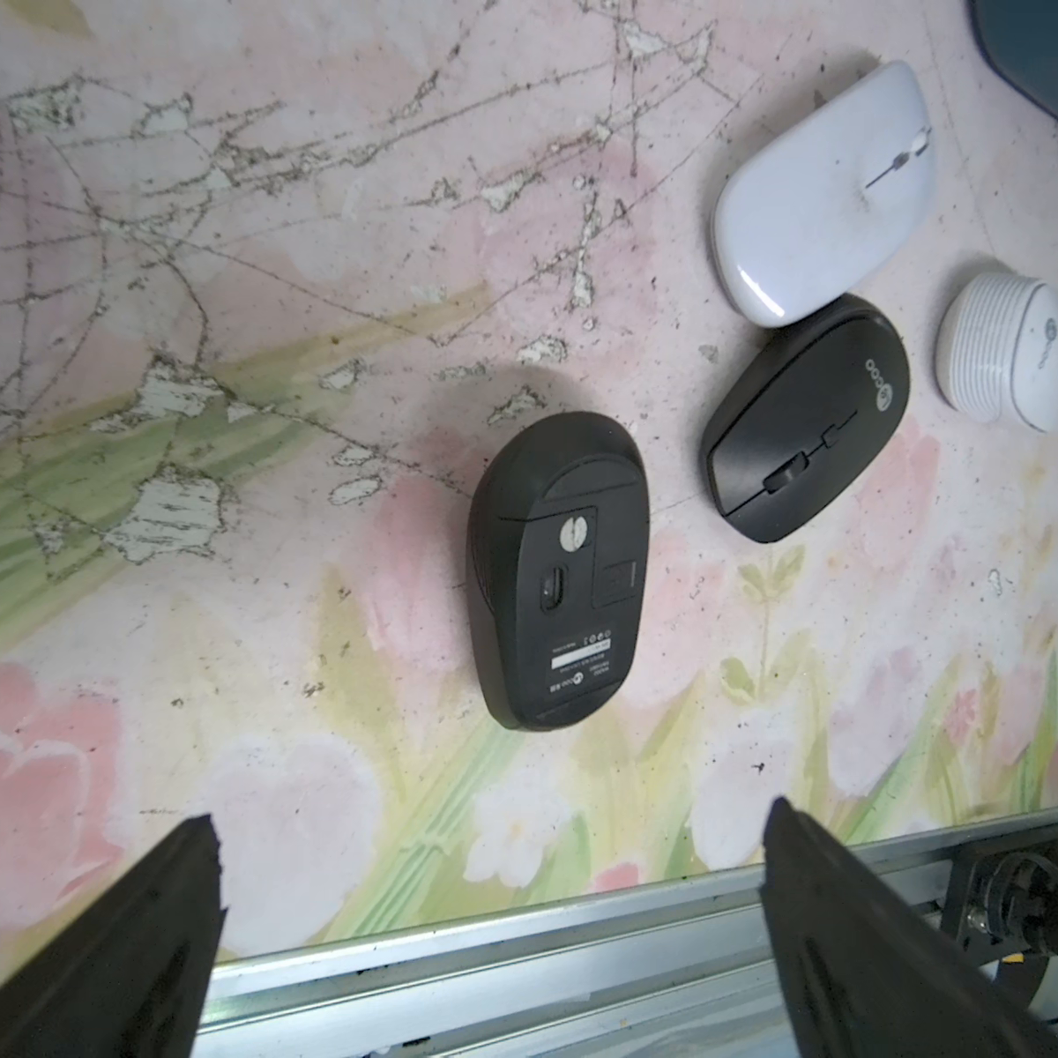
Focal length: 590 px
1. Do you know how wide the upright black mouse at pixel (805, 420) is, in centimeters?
5.8 centimeters wide.
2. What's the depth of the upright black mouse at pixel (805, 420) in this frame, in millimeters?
Maybe 208 millimeters.
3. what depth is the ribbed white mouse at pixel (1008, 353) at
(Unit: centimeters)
That's 25.0 centimeters.
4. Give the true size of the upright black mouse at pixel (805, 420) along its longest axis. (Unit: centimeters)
It's 8.8 centimeters long.
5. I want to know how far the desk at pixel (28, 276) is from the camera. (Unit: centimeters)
Roughly 13.8 centimeters from the viewpoint.
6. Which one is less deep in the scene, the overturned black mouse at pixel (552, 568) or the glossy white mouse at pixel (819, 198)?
The nearer one is the overturned black mouse.
